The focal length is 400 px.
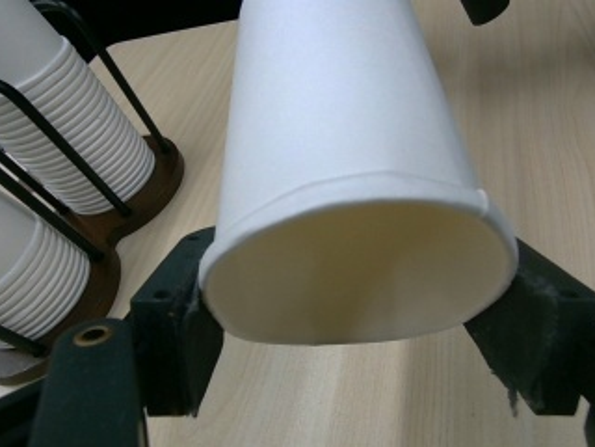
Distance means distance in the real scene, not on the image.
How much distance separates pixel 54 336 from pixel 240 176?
22.4 cm

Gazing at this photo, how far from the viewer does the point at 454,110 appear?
10.93 inches

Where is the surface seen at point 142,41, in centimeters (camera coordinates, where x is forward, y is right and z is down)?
(52.3, -20.0, -23.4)

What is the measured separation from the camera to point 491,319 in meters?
0.083

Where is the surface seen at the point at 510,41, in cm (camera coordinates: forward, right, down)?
(30.7, 16.7, -14.2)

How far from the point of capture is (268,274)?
0.232ft

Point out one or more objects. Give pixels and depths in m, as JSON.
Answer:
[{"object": "cup", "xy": [335, 140], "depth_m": 0.063}]

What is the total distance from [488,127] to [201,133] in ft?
0.742

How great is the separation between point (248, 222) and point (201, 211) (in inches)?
9.12

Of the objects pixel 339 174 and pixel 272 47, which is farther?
pixel 272 47

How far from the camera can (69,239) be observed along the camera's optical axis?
250 millimetres

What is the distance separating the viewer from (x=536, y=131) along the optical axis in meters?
0.243

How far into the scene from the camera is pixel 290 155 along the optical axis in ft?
0.211

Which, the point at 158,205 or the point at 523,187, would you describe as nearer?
the point at 523,187

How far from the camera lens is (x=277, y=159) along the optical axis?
0.066 metres

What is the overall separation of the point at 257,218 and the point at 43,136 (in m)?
0.241

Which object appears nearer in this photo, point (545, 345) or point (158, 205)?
point (545, 345)

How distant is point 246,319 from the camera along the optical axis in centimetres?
8.2
